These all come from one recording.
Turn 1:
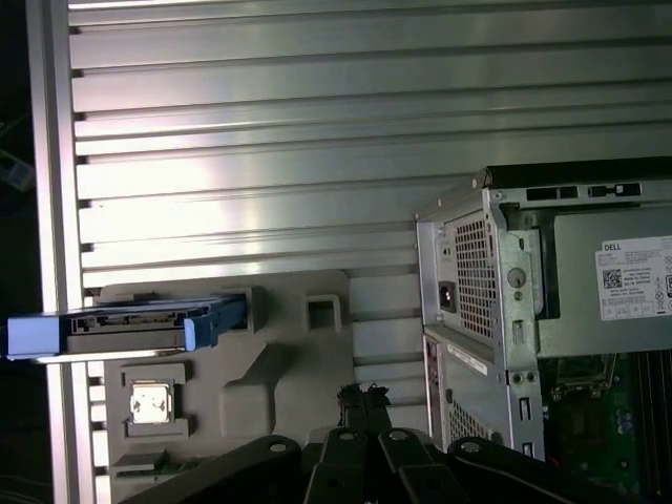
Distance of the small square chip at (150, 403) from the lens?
345 millimetres
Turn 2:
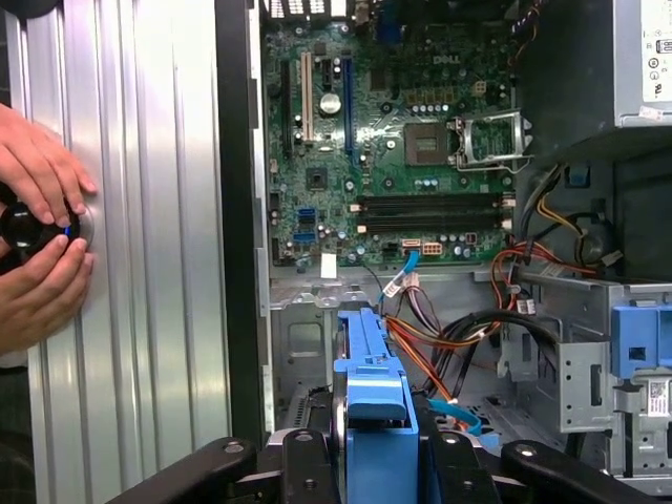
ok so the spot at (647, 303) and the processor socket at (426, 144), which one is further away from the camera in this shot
The processor socket at (426, 144)
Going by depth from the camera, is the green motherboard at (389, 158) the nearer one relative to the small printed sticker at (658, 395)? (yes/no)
No
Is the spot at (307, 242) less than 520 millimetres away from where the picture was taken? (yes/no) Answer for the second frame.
Yes
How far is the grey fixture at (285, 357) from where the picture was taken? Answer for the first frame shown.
363 millimetres
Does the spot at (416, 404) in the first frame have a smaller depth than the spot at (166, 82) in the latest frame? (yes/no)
Yes
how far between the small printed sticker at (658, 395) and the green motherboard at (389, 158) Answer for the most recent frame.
289 millimetres
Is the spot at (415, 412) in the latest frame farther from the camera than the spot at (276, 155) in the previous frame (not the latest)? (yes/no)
No
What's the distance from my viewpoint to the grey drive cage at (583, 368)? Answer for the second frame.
275 millimetres
